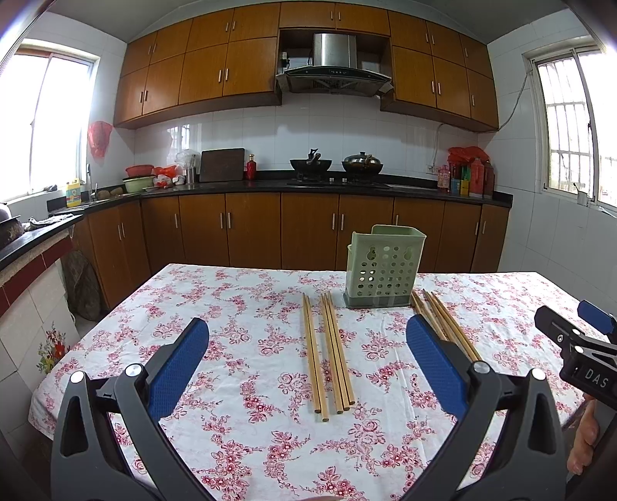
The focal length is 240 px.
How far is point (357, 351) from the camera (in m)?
0.305
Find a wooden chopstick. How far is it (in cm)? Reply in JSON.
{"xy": [313, 355], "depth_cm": 28.9}
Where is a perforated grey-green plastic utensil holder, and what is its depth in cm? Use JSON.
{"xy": [384, 258], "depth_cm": 38.1}
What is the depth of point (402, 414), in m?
0.198
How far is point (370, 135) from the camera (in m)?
1.851
